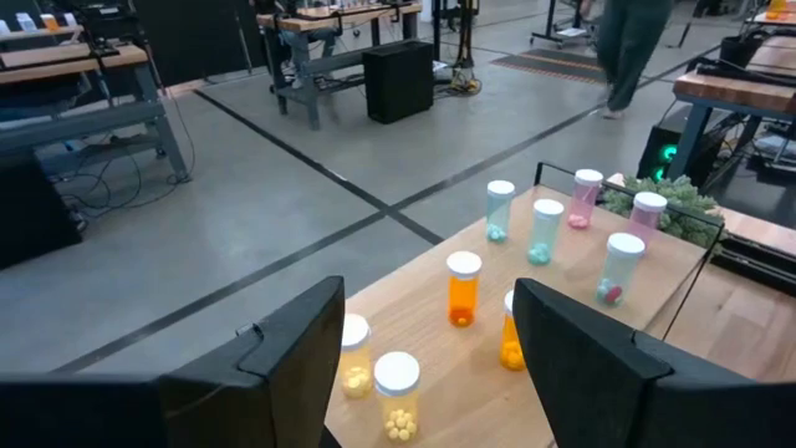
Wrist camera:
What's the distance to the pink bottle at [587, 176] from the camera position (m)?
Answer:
Around 0.418 meters
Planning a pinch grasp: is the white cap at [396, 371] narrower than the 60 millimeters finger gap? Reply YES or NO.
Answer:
YES
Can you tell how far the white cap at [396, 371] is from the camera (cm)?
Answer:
Around 22.8 centimeters
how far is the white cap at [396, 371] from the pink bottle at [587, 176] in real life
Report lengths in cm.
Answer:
Around 30.6 centimeters
